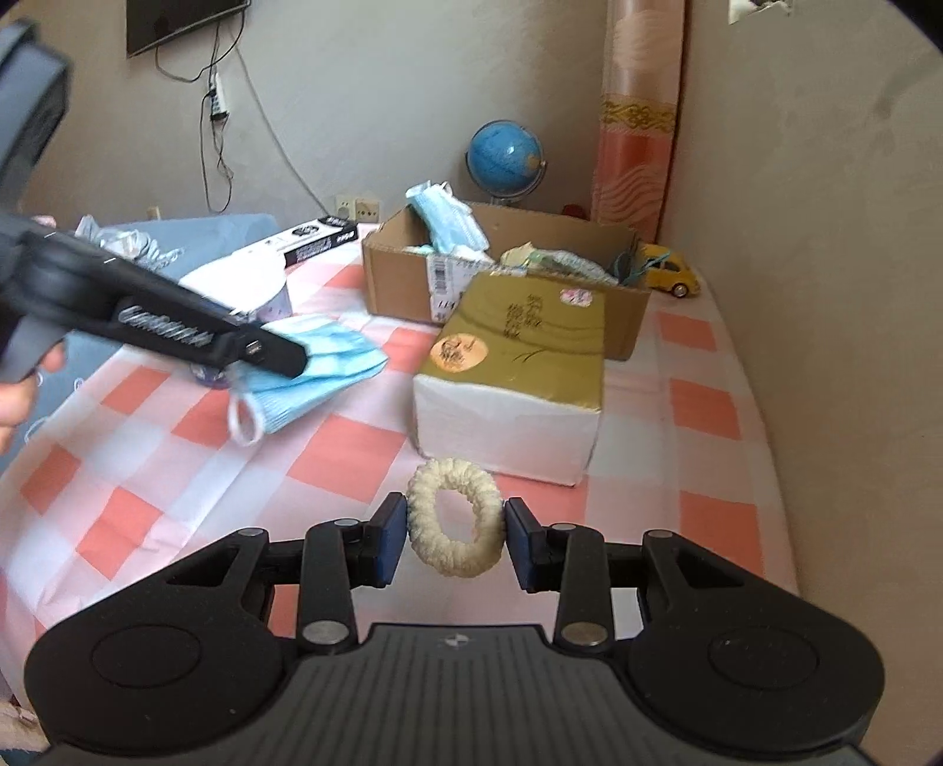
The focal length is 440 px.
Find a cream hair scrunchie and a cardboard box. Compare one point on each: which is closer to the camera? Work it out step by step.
Cream hair scrunchie: pixel (449, 557), depth ≈ 12.7 cm
Cardboard box: pixel (508, 384), depth ≈ 20.9 cm
Compare the depths: 12.7 < 20.9
Answer: cream hair scrunchie
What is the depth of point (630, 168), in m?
0.721
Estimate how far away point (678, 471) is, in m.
0.241
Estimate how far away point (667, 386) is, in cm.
30.3
